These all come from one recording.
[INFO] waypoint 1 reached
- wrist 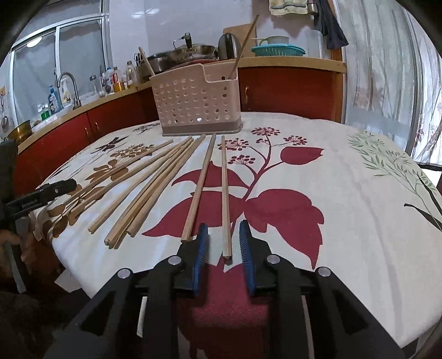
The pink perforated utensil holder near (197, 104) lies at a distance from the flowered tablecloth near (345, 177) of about 27.6 centimeters.
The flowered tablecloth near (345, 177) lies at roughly 16.7 centimeters from the camera.
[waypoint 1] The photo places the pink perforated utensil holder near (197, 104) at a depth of 29.4 centimeters.
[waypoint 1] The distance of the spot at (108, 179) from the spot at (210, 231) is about 20.2 centimeters.
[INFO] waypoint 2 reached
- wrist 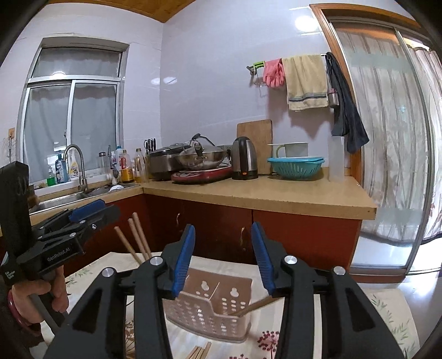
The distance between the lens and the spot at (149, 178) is 117.2 centimeters.
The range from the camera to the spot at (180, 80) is 137.8 centimeters.
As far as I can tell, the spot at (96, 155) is 128.1 centimeters from the camera.
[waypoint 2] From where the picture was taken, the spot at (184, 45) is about 126.7 centimeters away.
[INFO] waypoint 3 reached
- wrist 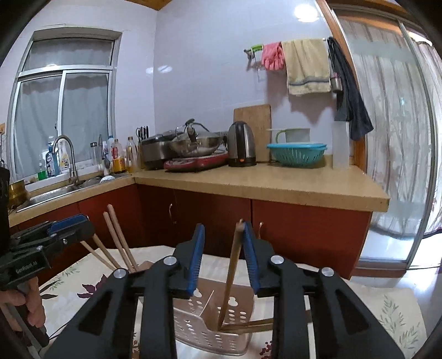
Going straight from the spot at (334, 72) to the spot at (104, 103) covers 188.5 centimeters.
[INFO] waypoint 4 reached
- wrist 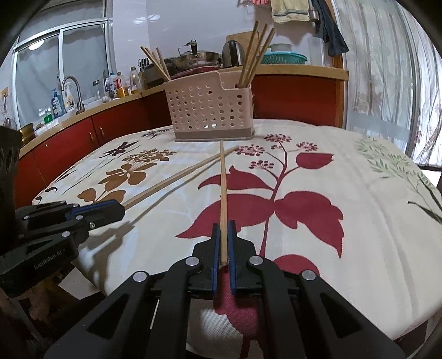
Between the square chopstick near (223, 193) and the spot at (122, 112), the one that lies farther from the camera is the spot at (122, 112).
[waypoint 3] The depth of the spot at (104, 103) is 122.7 centimeters.
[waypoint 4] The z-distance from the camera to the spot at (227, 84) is 32.0 centimeters.
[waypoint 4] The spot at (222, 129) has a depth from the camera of 33.0 centimeters.
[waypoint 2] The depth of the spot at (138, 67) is 131.0 centimeters.
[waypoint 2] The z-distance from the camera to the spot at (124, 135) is 133.3 centimeters.
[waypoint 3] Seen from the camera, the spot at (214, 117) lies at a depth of 115.1 centimeters.
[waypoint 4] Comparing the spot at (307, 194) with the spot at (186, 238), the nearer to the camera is the spot at (186, 238).
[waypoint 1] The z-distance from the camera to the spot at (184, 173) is 21.1 centimeters.
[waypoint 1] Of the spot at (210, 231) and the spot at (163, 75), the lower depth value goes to the spot at (210, 231).
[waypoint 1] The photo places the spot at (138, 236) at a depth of 13.4 centimeters.
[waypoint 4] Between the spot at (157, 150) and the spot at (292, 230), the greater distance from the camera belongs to the spot at (157, 150).
